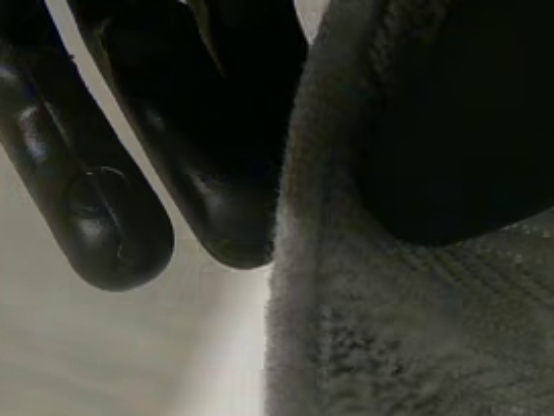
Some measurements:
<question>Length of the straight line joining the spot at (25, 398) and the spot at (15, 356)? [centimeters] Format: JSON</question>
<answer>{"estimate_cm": 3.7}</answer>
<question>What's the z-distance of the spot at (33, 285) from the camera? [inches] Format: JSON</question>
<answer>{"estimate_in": 23.9}</answer>
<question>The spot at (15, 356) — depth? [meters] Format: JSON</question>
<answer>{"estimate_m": 0.613}</answer>
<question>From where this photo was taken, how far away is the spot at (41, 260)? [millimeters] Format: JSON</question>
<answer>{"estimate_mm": 606}</answer>
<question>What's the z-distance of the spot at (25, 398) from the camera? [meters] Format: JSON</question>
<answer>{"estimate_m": 0.622}</answer>
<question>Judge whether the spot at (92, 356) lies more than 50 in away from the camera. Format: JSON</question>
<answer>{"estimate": false}</answer>
